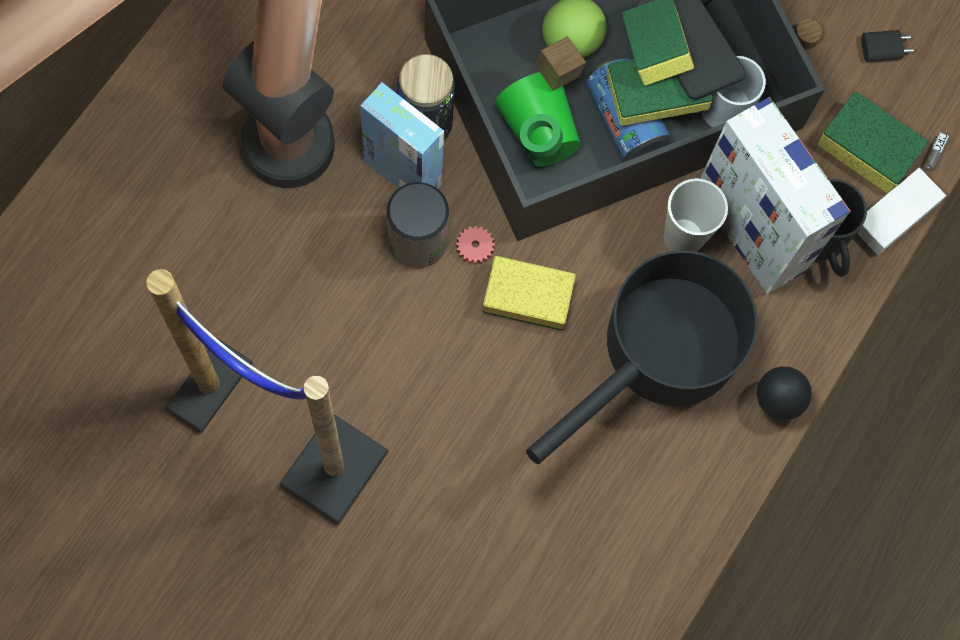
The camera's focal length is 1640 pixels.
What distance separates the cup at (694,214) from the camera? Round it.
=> About 2.0 m.
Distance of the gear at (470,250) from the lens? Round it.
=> About 2.0 m.
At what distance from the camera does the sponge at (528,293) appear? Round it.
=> About 2.0 m.
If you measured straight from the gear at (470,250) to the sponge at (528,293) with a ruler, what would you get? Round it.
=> About 0.1 m.
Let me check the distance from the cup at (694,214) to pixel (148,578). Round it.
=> About 0.8 m.
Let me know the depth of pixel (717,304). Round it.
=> About 2.0 m.
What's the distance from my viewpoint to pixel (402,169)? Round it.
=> About 2.0 m.
